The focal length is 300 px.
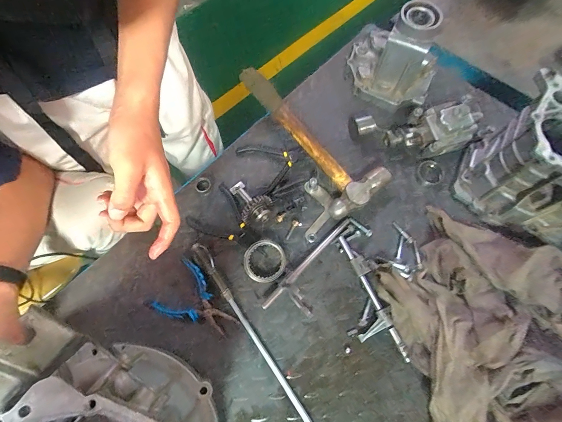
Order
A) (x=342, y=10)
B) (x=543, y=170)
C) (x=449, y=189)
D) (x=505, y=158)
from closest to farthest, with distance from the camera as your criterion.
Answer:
(x=543, y=170), (x=505, y=158), (x=449, y=189), (x=342, y=10)

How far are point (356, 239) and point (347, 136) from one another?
0.228 meters

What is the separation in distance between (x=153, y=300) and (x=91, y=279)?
119mm

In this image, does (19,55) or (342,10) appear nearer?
(19,55)

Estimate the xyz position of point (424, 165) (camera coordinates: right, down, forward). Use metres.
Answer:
(0.290, -0.093, 0.611)

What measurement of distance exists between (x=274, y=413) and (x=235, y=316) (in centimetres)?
15.6

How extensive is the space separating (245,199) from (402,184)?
313mm

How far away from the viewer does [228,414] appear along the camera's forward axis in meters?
0.467

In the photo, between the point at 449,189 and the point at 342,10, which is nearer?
the point at 449,189

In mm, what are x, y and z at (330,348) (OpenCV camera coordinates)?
(81, 228, 499)

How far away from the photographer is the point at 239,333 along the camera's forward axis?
0.502 meters

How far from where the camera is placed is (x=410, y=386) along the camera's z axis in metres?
0.474

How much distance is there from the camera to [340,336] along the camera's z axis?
504 millimetres

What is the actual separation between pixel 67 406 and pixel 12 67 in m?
0.428

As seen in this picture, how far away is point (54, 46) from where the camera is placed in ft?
1.384

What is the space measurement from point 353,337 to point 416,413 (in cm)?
13.7

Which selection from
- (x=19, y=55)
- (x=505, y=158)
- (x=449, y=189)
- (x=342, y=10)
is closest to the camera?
(x=19, y=55)

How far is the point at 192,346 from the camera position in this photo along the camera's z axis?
0.500 meters

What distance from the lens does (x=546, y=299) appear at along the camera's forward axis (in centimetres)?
43.7

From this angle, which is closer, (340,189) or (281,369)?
(281,369)

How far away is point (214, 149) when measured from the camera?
0.792 m

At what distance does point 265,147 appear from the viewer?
632 millimetres

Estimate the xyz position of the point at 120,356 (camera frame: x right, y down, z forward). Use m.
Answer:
(-0.188, 0.170, 0.352)
